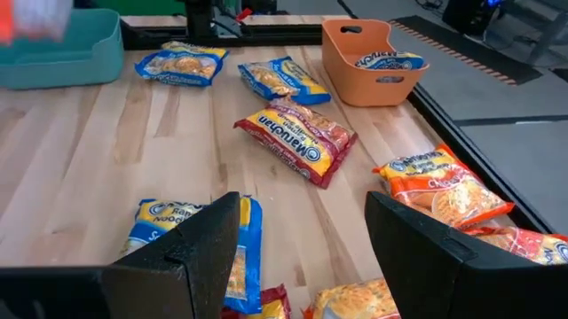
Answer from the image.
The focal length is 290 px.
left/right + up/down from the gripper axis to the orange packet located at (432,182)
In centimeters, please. Move the gripper 17 cm to the right and 9 cm down.
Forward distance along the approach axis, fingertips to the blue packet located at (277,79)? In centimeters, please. 41 cm or so.
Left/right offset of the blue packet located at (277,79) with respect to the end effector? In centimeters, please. About 2 cm to the left, I think.
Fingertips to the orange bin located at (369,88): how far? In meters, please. Approximately 0.40 m.
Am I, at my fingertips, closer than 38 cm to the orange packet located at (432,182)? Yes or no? Yes
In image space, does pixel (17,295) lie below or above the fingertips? Pixel (17,295) appears below the fingertips in the image.
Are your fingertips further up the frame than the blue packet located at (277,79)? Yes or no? No.
